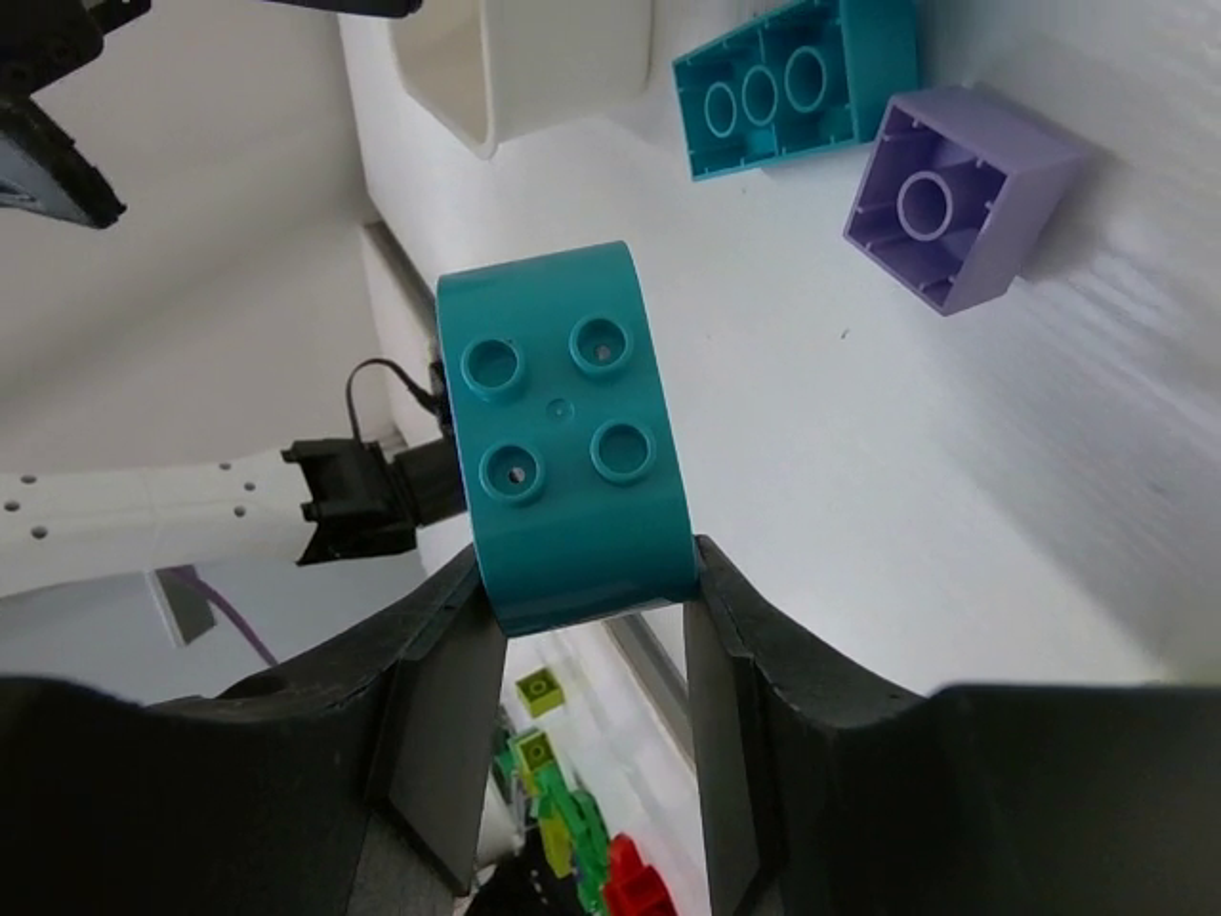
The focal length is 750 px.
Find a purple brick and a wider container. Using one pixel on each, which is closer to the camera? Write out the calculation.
Purple brick: pixel (964, 182), depth ~ 14.0 cm
Wider container: pixel (502, 71), depth ~ 21.5 cm
Depths: 14.0 < 21.5
Answer: purple brick
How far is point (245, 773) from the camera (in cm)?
4.8
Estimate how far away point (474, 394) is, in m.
0.112
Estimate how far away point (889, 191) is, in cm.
15.6
